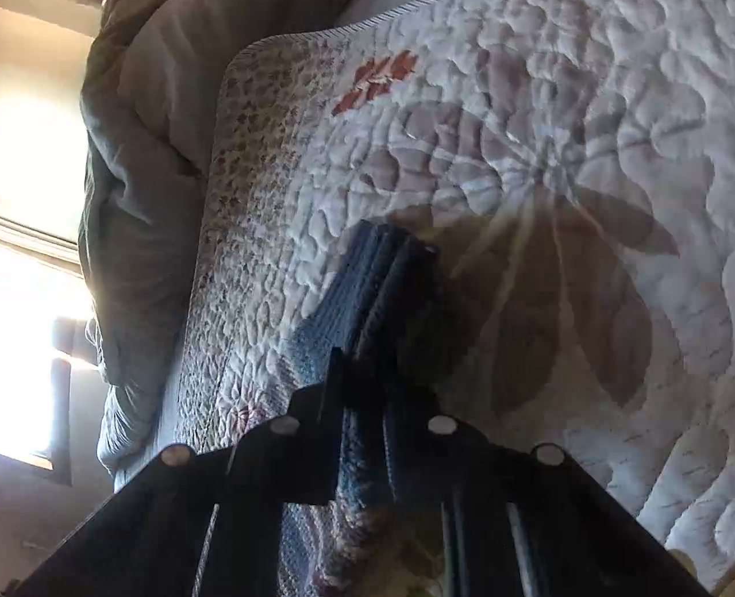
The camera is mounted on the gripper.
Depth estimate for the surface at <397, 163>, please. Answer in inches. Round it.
6 in.
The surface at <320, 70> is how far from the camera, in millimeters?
239 mm.
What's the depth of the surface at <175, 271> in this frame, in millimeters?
446 mm.
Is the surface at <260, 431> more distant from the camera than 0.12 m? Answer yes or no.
No.
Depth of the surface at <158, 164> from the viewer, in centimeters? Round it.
35 cm.
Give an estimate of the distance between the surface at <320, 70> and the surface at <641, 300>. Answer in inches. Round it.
11 in.
